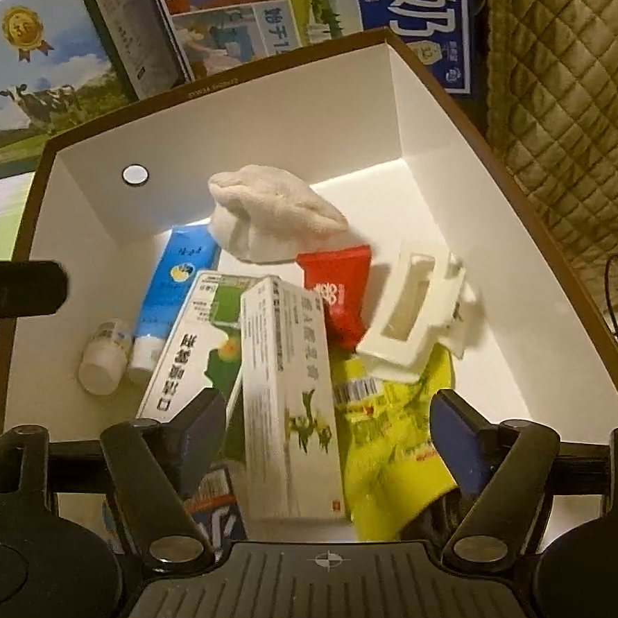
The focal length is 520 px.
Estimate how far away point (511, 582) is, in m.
0.052
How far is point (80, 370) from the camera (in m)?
0.269
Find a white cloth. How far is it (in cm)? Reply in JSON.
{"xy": [270, 211], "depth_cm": 30.1}
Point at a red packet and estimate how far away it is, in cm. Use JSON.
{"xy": [340, 292], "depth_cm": 29.9}
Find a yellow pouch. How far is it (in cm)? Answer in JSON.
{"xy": [390, 453], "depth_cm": 23.5}
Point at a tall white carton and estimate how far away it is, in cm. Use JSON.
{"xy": [287, 406], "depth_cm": 23.7}
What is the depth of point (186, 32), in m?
0.431
